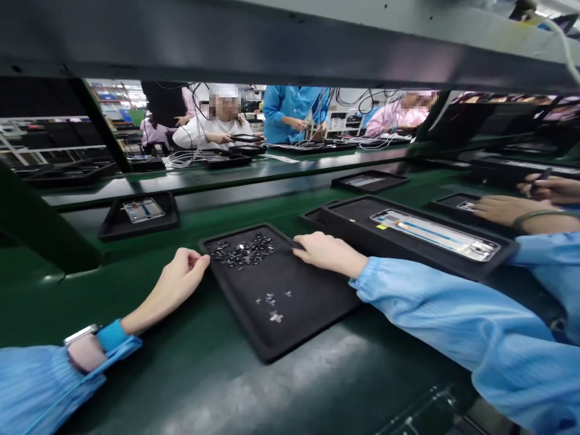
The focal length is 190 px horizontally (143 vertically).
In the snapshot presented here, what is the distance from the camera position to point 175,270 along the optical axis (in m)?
0.22

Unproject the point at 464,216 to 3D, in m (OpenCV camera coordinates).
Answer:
(0.382, -0.005, 0.487)

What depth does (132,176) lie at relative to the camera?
66.2cm

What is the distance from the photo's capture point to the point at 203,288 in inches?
10.40

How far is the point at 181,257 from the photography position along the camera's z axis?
245mm

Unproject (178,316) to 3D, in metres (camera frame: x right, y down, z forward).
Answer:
(-0.143, 0.169, 0.226)

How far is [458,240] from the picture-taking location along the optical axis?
0.32m

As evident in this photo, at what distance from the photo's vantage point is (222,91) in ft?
3.00

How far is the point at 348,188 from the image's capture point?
65.0 centimetres

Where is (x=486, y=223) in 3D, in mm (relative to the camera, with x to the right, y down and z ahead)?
(409, 17, 471)

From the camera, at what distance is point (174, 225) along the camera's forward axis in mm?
386

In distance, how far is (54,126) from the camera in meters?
1.22

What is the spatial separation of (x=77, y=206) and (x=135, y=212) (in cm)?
17.6
